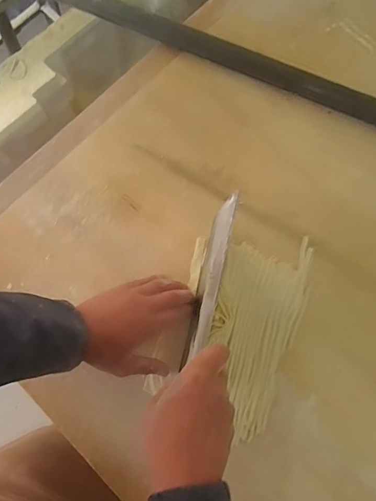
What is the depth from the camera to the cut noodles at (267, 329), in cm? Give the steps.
Opposite edges: (274, 259), (235, 443)
Actual size across the view: about 23.3 cm
Apparent size = sqrt((274 - 235)^2 + (443 - 259)^2) = 188 px
Focal length: about 400 px
Distance from the camera = focal length * actual size / apparent size = 400 * 23.3 / 188 = 49.6 cm
